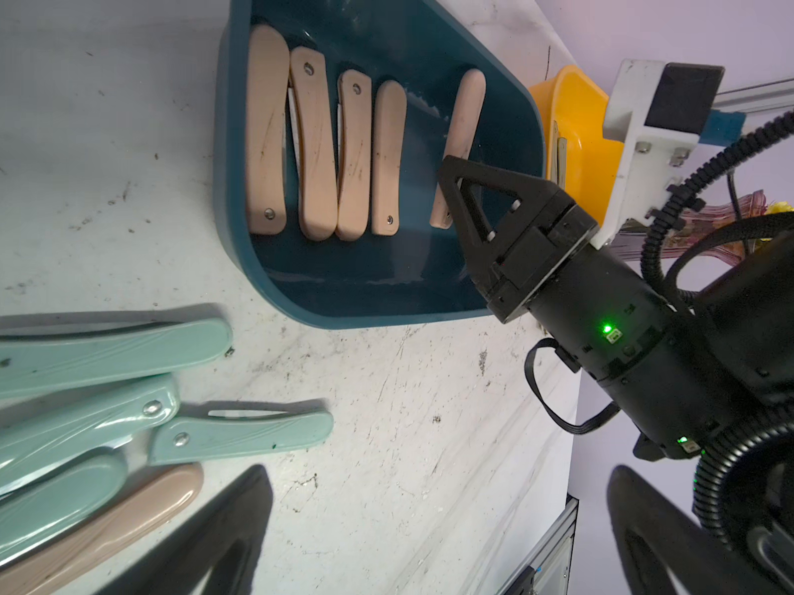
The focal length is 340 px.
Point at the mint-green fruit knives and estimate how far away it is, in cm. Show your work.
Location: (92, 351)
Opposite edges: (98, 331), (104, 383)
Size in pixels = √((104 - 98)² + (383 - 331)²) = 52 px
True size ≈ 2.1 cm
Distance = focal length × true size / size in pixels = 340 × 2.1 / 52 = 13.7 cm
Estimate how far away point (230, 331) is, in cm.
17.8
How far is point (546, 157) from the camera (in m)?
0.295
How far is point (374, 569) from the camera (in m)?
0.291
